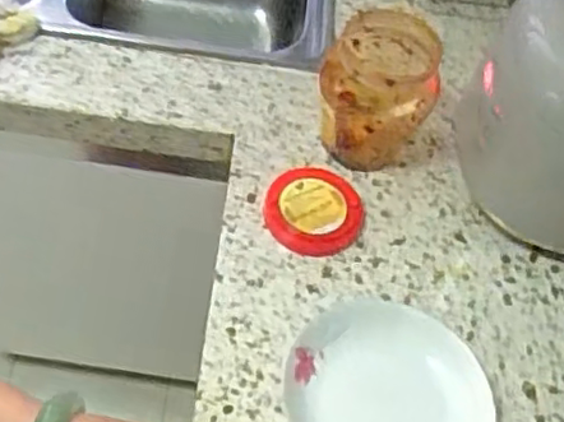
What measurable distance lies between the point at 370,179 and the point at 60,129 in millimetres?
338

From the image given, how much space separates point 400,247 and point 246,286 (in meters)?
0.161

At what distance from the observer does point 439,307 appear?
0.724m

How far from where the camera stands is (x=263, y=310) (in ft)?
2.277

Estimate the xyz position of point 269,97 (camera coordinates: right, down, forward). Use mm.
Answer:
(-14, -127, 845)

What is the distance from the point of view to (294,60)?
0.880 metres

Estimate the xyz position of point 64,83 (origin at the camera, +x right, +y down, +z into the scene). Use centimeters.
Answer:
(-23.8, -14.0, 81.1)

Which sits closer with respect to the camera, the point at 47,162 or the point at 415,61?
the point at 415,61

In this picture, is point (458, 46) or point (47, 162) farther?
point (458, 46)

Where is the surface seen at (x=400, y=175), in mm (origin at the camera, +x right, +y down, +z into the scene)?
(122, -38, 806)

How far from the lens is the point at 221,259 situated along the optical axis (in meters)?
0.718

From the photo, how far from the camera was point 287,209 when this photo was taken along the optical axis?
73.8cm

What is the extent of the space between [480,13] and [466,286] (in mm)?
394

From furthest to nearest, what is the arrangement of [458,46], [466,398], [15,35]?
[458,46] > [15,35] > [466,398]

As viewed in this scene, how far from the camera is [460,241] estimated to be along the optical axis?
30.43 inches

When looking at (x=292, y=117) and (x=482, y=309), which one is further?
(x=292, y=117)

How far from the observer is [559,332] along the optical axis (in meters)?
0.732

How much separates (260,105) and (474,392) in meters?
0.370

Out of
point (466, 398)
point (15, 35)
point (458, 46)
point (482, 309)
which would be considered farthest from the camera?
point (458, 46)

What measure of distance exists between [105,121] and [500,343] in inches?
17.79

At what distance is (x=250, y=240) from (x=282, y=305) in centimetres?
7.5

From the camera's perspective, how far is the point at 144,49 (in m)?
0.855

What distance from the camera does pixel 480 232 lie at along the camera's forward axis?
781 millimetres
